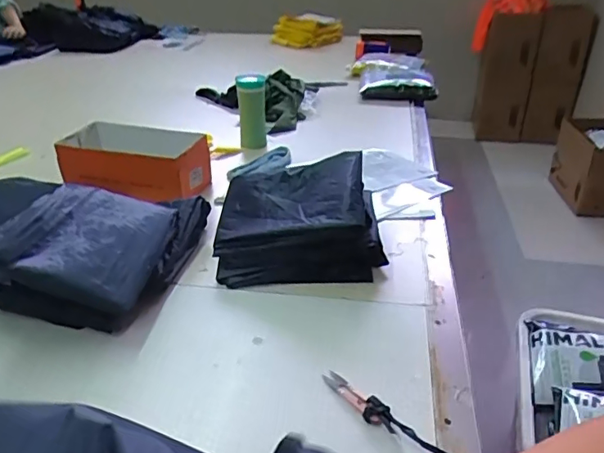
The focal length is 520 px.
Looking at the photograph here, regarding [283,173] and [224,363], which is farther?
[283,173]

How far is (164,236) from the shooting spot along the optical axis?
2.857ft

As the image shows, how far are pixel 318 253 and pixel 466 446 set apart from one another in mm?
367

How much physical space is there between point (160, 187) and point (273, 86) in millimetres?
640

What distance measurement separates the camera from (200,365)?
70.0 cm

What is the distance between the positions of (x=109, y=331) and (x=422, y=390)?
17.74 inches

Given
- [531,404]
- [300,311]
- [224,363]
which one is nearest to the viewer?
[224,363]

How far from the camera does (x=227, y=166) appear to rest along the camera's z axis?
1.334 m

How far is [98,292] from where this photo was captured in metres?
0.727

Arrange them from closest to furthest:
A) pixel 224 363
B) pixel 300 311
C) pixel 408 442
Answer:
1. pixel 408 442
2. pixel 224 363
3. pixel 300 311

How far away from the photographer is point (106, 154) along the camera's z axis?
41.99 inches

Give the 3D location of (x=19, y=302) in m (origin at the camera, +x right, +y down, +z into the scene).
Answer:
(-0.410, 0.110, 0.747)

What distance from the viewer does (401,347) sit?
0.738 meters

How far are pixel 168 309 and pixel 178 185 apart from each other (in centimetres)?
34.1

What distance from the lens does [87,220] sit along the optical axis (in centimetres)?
82.3

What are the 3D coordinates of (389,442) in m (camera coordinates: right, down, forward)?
(0.100, 0.249, 0.593)

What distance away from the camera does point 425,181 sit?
1362mm

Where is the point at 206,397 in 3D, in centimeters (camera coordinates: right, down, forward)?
(-12.3, 22.1, 66.3)

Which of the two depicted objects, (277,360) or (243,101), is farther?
(243,101)

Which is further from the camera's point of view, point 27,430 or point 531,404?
point 531,404

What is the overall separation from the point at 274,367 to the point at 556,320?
115.6cm

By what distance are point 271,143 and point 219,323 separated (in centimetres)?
79.0

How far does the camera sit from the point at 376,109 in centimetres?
180.7
